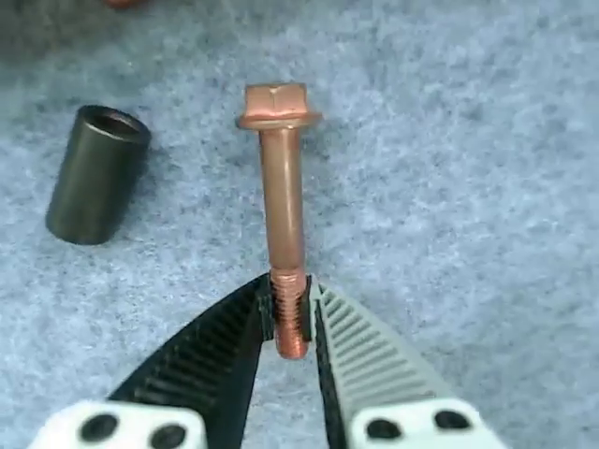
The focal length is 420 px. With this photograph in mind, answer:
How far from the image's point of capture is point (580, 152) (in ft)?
0.366

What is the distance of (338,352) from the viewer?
3.74 inches

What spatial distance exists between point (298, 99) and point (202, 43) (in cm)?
3.0

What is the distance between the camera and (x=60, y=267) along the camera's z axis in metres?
0.132

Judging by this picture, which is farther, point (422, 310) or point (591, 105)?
point (422, 310)

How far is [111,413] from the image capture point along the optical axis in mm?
74

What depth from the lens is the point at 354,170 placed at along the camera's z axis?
116 millimetres

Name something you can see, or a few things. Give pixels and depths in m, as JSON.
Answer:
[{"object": "copper bolt", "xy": [280, 186], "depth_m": 0.103}, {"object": "loose dark sleeve", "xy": [96, 174], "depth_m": 0.104}]

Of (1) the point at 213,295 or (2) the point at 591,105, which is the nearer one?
(2) the point at 591,105

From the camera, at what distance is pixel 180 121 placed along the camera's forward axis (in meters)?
0.112

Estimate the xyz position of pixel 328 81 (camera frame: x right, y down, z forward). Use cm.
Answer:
(0.7, -3.6, 10.6)

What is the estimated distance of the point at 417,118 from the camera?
0.109 m

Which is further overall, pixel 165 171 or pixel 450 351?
pixel 450 351

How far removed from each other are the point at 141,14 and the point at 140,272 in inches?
2.87

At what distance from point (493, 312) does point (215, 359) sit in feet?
0.295

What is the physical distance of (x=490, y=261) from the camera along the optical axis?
0.126 metres

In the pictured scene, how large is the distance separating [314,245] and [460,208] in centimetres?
4.3

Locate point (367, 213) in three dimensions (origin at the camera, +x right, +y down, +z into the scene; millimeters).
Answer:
(20, -3, 121)
